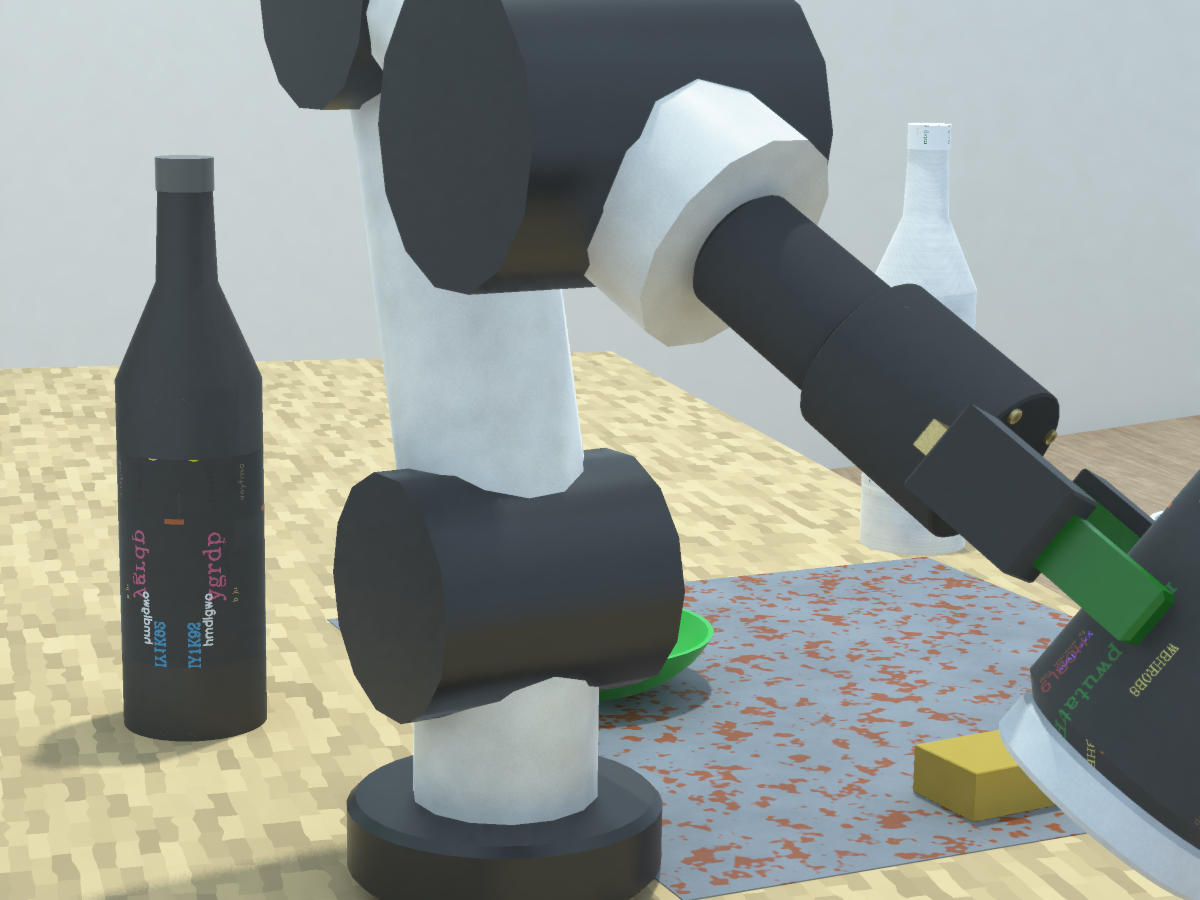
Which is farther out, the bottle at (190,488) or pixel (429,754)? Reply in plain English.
In terms of distance to the camera, between the bottle at (190,488) and pixel (429,754) the larger belongs to the bottle at (190,488).
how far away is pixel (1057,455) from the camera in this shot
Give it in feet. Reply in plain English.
From where the picture was taken, pixel (1057,455) is about 18.8 feet away.
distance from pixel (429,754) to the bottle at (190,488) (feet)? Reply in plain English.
The vector from pixel (429,754) to the bottle at (190,488) has a length of 0.8 feet.
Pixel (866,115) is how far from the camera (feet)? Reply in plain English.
Seen from the camera, pixel (866,115) lies at a depth of 17.7 feet.
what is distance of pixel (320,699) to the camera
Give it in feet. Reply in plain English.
The scene depth at pixel (320,699) is 4.1 feet.
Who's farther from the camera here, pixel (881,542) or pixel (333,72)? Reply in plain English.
Of pixel (881,542) and pixel (333,72), the more remote from the camera is pixel (881,542).
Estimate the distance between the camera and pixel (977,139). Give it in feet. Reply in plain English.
The picture puts pixel (977,139) at a depth of 18.5 feet.
